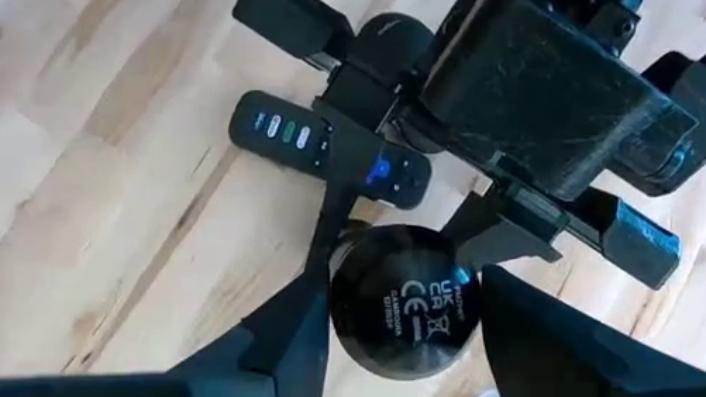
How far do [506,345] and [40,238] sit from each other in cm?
31.5

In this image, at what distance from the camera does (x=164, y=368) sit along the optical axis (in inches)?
11.77

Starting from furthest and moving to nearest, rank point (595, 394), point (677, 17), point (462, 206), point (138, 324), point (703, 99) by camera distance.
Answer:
1. point (677, 17)
2. point (138, 324)
3. point (462, 206)
4. point (703, 99)
5. point (595, 394)

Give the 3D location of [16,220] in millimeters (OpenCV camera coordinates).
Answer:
(-217, 14, 300)

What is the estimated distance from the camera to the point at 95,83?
315 millimetres

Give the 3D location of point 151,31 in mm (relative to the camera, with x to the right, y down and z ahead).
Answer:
(-140, -116, 323)

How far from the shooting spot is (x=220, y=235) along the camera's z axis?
31.2cm

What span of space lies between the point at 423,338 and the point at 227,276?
0.781 ft

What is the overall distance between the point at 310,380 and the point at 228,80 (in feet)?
0.919

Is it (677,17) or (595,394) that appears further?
(677,17)

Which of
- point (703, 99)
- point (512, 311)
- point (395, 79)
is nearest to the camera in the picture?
point (512, 311)

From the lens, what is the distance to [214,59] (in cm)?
32.4

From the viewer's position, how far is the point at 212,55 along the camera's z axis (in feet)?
1.064

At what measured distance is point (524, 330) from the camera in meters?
0.079

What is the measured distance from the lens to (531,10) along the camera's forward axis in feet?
0.339

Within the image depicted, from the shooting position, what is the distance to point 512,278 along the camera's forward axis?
94 millimetres

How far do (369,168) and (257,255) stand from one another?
0.170 meters

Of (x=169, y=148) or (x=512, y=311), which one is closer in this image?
(x=512, y=311)

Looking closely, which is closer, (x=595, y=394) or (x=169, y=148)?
(x=595, y=394)

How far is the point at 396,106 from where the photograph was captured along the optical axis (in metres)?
0.161

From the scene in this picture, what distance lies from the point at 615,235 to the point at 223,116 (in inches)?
10.03

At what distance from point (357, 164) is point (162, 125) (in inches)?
7.97

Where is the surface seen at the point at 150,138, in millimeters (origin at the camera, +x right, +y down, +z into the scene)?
(-137, -41, 315)
